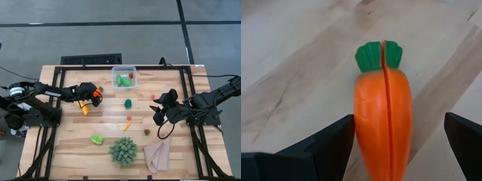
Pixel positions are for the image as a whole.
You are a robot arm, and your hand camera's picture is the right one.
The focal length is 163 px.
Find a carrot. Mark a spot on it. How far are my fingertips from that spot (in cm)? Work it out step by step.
Where the fingertips would meet: at (399, 120), depth ≈ 11.0 cm
Carrot: at (383, 127), depth ≈ 8.9 cm
Ahead = object depth - fingertip depth = 8.9 - 11.0 = -2.1 cm
Right of the fingertips ≈ -1.0 cm
Down from the fingertips ≈ 0.0 cm
Straight-line distance = sqrt(ahead^2 + right^2 + down^2) = sqrt((-2.1)^2 + (-1.0)^2 + 0.0^2) = 2.3 cm
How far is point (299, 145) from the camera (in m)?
0.064
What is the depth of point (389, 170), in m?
0.090
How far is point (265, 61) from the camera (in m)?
0.139
